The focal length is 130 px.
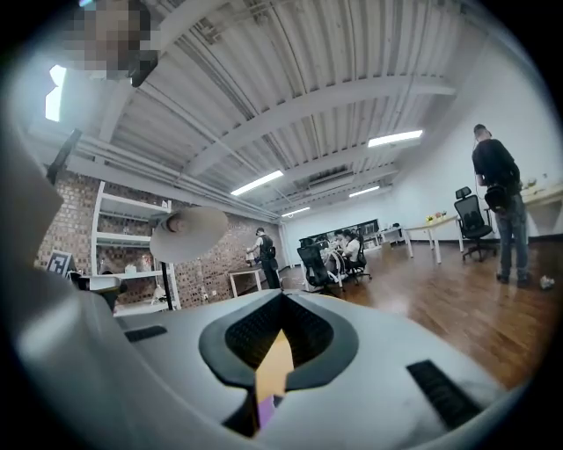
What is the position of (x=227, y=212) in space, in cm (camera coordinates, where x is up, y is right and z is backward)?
(24.8, -155.2, -354.8)

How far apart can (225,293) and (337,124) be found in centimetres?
419.9

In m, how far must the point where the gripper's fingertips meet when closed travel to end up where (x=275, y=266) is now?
2.875

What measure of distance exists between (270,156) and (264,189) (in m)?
1.355

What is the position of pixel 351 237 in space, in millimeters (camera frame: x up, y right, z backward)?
(-331, 1362, -2437)

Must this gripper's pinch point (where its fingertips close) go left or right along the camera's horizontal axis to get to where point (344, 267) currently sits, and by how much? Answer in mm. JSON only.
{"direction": "right", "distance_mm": 1036}

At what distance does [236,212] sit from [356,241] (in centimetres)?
328.5

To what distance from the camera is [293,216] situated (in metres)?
5.344

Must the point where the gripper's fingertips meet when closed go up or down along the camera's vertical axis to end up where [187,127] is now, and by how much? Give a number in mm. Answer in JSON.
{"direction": "up", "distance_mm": 1440}

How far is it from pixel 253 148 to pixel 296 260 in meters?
4.352

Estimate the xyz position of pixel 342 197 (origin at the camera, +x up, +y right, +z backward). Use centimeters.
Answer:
(89.6, 225.6, -468.6)

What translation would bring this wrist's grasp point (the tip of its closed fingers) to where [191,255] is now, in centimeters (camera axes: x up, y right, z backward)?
(-1.8, -18.3, -13.2)

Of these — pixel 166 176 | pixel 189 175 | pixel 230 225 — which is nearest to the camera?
pixel 166 176

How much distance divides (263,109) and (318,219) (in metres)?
4.119

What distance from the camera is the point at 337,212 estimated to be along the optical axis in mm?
4767

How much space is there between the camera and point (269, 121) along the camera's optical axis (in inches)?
62.43

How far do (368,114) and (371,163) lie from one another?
189.4 cm

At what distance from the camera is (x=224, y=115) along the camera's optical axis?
149.0 cm

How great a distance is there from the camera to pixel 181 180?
2.026 metres

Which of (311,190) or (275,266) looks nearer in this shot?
(275,266)

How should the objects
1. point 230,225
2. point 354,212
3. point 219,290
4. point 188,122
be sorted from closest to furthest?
point 188,122 → point 219,290 → point 230,225 → point 354,212

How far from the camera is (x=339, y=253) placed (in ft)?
7.549

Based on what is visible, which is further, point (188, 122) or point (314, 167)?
point (314, 167)

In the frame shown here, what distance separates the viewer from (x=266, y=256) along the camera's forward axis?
9.108ft

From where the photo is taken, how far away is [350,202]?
461.8cm

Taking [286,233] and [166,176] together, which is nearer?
[166,176]

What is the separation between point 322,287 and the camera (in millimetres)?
2274
